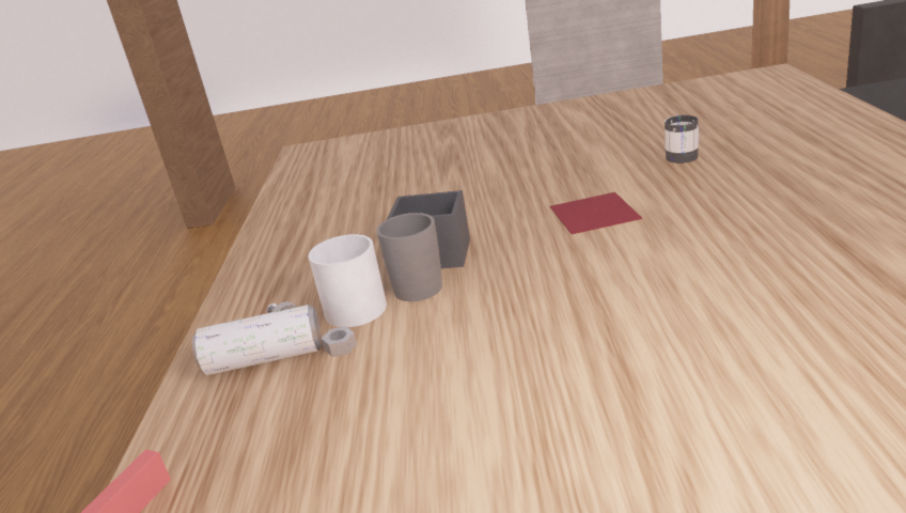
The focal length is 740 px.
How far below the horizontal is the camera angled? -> ~27°.
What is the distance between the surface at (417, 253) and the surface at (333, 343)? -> ~14.5 cm.
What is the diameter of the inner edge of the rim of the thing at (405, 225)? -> ~6.3 cm.
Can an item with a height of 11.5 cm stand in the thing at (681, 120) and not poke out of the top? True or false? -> False.
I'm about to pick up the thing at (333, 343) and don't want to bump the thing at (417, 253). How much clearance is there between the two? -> ~9.0 cm.
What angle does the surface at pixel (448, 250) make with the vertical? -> ~0°.
